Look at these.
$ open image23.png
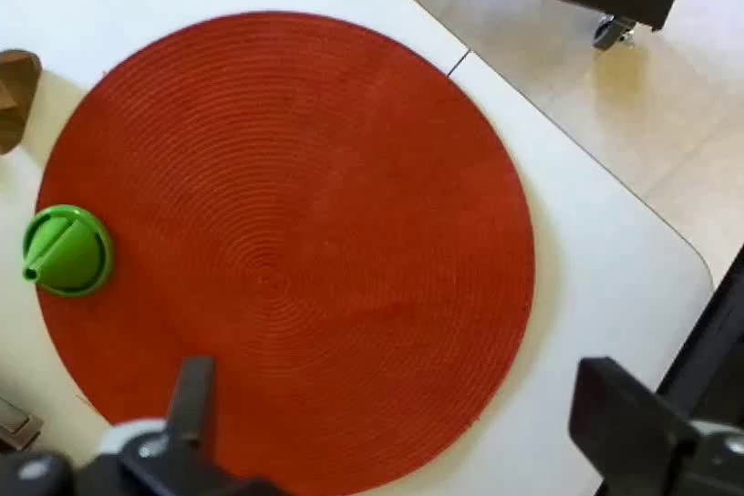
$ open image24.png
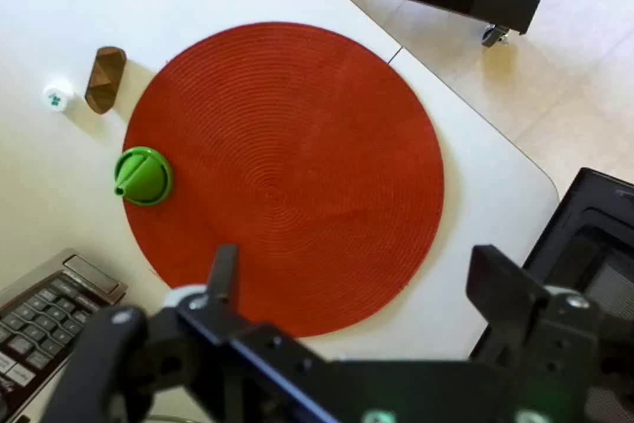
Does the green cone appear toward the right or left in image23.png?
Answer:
Left.
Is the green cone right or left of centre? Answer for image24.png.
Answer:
Left.
